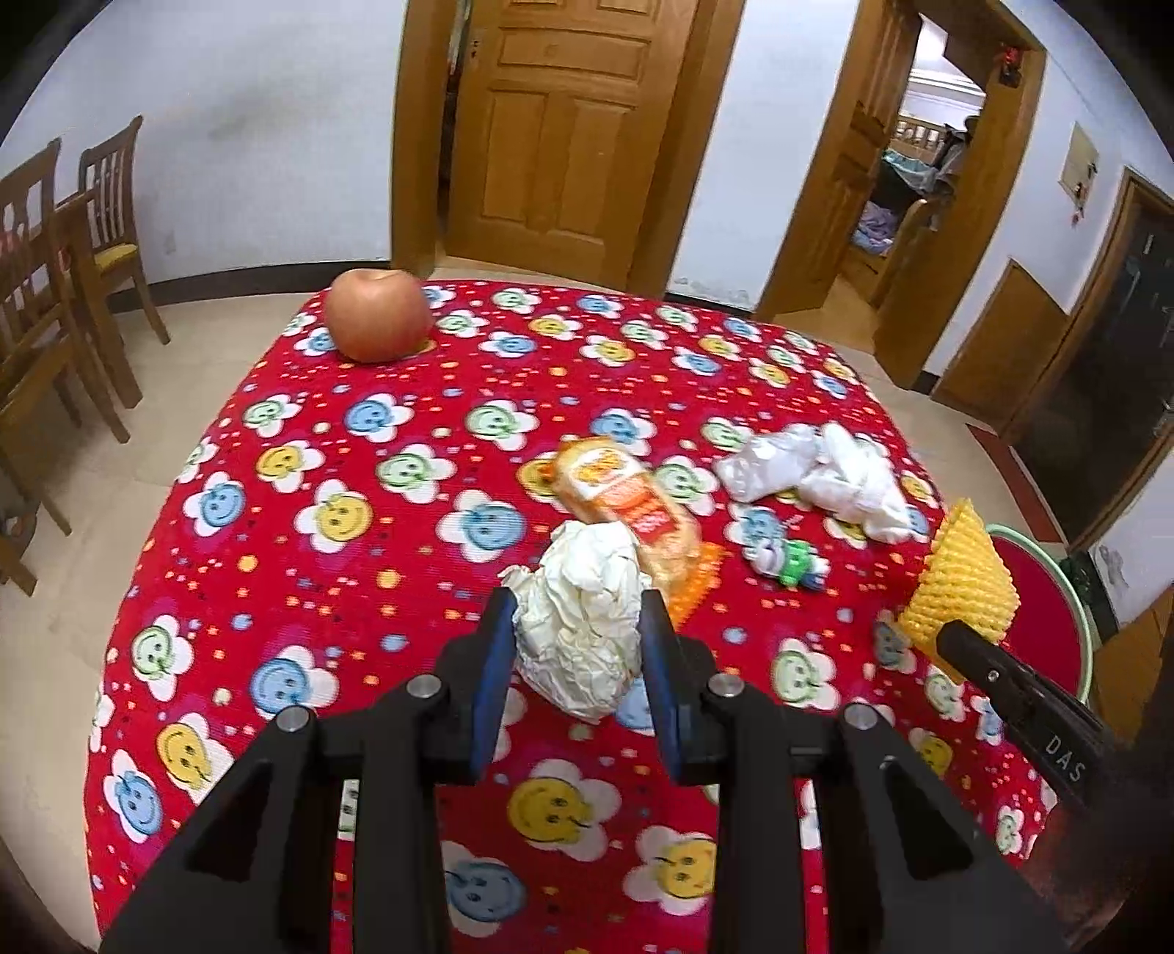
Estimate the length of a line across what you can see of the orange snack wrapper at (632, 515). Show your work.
Physical size: about 9.9 cm
Edge pixels: (564, 444), (707, 592)
Size in the image = sqrt((707 - 564)^2 + (592 - 444)^2) = 206 px
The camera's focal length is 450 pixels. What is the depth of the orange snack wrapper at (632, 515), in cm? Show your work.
Depth = focal length * physical size / size in the image = 450 * 9.9 / 206 = 21.6 cm
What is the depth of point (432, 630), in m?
0.169
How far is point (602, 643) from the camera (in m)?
0.106
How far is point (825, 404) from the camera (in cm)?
34.4
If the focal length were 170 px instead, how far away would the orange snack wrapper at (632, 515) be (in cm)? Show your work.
Depth = focal length * physical size / size in the image = 170 * 9.9 / 206 = 8.2 cm
